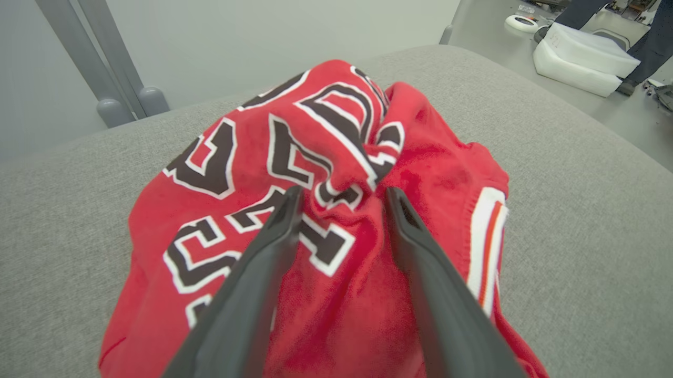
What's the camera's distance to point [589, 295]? 0.191 metres.
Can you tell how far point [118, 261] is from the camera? 0.154 metres.
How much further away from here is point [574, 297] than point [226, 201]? 0.066 metres.
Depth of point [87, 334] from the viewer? 0.127 metres.
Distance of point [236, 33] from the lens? 0.501 metres.
